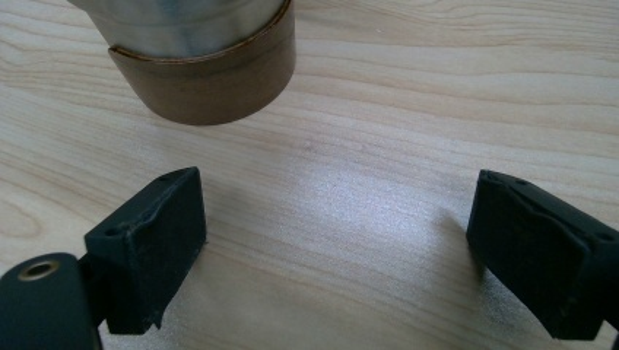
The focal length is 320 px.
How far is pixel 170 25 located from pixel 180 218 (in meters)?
0.050

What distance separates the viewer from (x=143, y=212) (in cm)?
6.3

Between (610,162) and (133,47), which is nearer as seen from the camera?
(133,47)

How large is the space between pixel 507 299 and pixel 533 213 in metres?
0.040

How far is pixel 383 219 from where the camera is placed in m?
0.104

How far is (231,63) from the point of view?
0.098 m

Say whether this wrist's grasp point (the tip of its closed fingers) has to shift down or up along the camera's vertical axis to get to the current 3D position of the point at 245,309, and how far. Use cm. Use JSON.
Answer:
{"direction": "down", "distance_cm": 3.1}

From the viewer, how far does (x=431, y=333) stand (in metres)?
0.088

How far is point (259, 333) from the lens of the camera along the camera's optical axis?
3.49 inches

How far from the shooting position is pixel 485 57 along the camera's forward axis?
0.446 feet

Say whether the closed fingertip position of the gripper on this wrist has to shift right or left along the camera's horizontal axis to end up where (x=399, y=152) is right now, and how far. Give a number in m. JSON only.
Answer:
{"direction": "right", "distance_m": 0.024}

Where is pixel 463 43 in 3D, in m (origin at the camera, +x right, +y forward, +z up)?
(0.069, 0.140, 0.059)

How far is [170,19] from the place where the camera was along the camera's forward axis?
0.081m

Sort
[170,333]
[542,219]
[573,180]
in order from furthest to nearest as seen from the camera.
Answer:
[573,180], [170,333], [542,219]

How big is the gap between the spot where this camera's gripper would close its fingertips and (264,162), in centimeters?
2.8

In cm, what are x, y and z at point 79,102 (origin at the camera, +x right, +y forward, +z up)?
(-9.1, 12.5, 2.9)

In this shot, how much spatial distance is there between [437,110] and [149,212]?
10.7cm

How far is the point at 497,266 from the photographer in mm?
78

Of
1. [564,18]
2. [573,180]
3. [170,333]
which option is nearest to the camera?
[170,333]

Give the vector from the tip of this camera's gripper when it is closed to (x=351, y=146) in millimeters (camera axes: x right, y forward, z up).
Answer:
(7, 4, 19)

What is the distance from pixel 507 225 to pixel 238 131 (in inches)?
3.54

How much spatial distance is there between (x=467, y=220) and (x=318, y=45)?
93mm

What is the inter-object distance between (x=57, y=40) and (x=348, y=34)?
13.0cm

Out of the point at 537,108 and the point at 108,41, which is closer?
the point at 108,41

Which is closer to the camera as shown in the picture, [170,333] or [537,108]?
[170,333]

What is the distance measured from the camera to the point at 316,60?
0.134 m

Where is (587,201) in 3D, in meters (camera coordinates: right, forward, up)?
(0.095, 0.107, -0.009)
